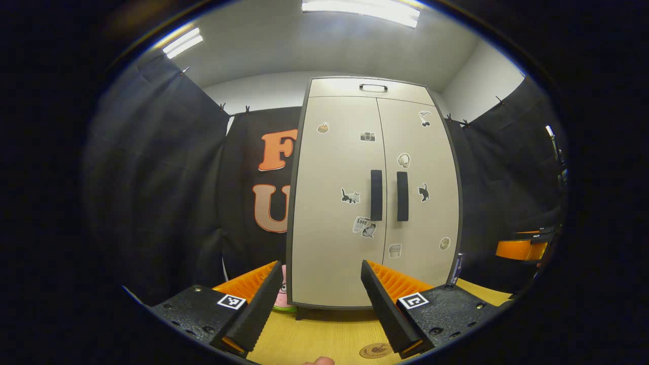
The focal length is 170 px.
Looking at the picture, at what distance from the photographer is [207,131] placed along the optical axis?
75.0 centimetres

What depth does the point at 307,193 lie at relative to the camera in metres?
0.439

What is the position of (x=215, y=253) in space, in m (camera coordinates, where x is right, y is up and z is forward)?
(-0.603, -0.436, 0.683)

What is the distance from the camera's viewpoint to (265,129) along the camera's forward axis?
97.6 centimetres

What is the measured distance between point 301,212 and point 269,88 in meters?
1.802

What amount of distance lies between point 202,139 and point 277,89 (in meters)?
1.209

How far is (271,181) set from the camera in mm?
921

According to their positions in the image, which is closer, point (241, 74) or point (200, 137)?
point (200, 137)

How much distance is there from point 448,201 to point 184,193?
3.524 ft

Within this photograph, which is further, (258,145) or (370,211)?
(258,145)

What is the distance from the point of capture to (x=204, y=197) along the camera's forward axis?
71.4 cm

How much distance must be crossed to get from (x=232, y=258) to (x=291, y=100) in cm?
165.7

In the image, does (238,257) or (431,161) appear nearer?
(431,161)

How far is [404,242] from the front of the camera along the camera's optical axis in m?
0.387

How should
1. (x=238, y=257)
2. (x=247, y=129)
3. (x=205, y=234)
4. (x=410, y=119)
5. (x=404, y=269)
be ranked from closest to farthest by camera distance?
(x=404, y=269) < (x=410, y=119) < (x=205, y=234) < (x=238, y=257) < (x=247, y=129)

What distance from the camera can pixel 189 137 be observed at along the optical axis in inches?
23.72

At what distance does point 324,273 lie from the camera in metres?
0.392

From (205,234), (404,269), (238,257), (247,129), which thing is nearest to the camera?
(404,269)

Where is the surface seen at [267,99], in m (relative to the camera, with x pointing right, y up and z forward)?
(-0.600, 1.050, 1.453)

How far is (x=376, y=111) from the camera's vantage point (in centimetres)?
47.5

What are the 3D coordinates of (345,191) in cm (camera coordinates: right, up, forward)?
(6.0, -2.2, 43.0)

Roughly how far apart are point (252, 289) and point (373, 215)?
0.350 meters

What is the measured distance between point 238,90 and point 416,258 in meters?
2.366
